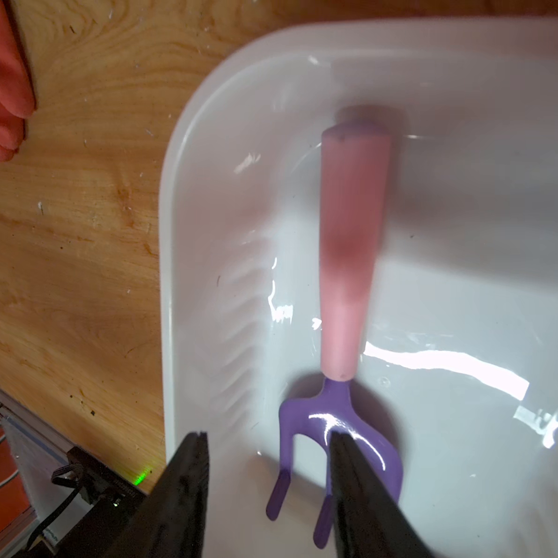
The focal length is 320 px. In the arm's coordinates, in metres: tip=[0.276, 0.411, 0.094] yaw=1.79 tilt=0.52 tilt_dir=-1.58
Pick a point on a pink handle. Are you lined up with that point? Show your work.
Pink handle: pixel (355, 143)
Where the gripper would land: (341, 353)
Error right in the picture ≈ 0.000 m
Error up in the picture ≈ 0.083 m
Picture right, in the arm's axes = (cos(yaw), sin(yaw)) = (cos(1.79), sin(1.79)) = (-0.217, 0.976)
Picture up, in the arm's axes = (-sin(yaw), cos(yaw)) = (-0.976, -0.217)
Move = error right × picture right + error up × picture up = 0.000 × (-0.217, 0.976) + 0.083 × (-0.976, -0.217) = (-0.081, -0.018) m
Goal = tip + move = (0.276, 0.411) + (-0.081, -0.018) = (0.195, 0.393) m
Distance to move = √((-0.081)² + (-0.018)²) = 0.083 m
Lined up (within 0.02 m)? 0.083 ≥ 0.02, so no
